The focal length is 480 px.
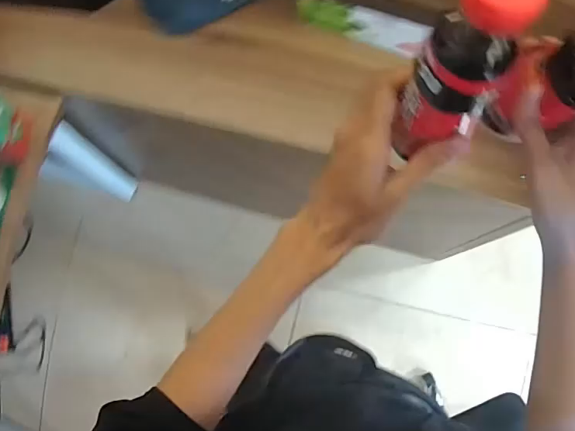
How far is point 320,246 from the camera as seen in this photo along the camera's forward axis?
1.099 feet

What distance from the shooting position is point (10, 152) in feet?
2.392

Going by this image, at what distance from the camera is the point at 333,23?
0.772 metres

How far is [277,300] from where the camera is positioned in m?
0.339

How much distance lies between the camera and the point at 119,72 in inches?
31.66

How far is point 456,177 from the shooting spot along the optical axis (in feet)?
2.457

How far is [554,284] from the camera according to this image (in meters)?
0.323

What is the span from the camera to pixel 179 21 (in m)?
0.805

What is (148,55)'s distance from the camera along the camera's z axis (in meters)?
0.810
